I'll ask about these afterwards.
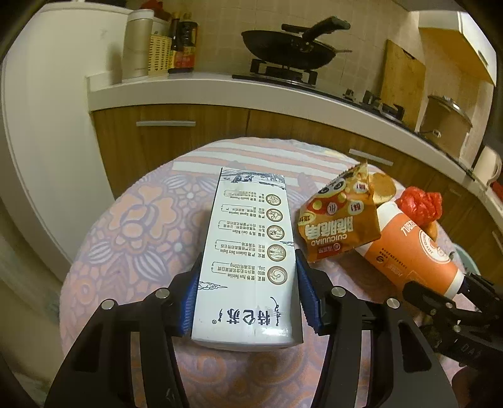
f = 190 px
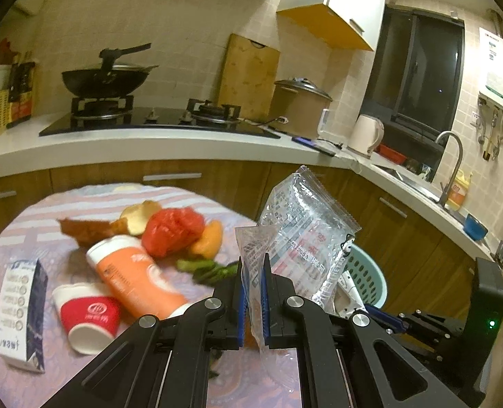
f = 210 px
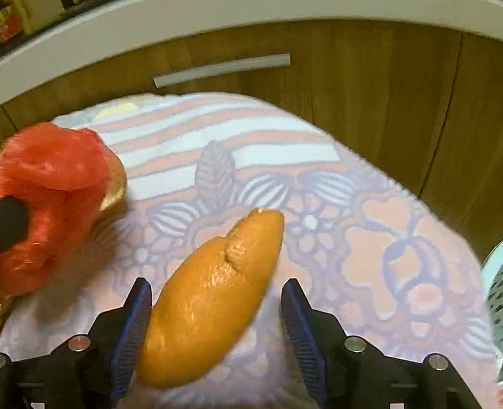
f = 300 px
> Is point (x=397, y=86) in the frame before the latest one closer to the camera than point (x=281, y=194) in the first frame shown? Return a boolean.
false
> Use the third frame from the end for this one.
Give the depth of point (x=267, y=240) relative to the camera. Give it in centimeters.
11.4
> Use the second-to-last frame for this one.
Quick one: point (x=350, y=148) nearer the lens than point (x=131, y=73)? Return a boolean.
false
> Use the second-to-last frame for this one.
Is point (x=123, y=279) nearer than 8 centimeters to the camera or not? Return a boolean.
false
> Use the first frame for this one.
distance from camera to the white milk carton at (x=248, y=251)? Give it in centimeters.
10.6
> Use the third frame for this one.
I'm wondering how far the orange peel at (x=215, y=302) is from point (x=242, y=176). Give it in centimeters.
9.1
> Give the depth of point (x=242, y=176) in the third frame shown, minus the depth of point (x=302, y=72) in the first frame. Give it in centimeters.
-34.5
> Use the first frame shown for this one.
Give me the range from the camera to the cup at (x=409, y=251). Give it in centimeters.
12.3
